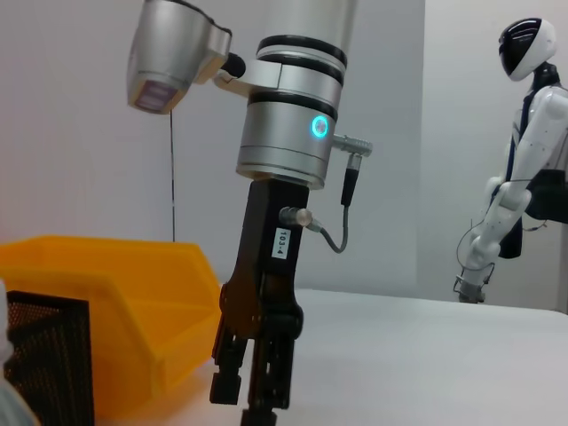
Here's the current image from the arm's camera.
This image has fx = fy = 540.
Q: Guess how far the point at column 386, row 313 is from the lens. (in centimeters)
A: 71.4 centimeters
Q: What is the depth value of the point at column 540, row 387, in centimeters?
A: 49.8 centimeters
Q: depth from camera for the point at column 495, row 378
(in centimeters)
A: 51.6 centimeters
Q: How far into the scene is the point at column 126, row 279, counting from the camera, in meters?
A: 0.549 meters
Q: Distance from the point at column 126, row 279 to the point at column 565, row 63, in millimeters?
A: 2474 millimeters
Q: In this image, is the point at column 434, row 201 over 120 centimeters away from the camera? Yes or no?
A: yes
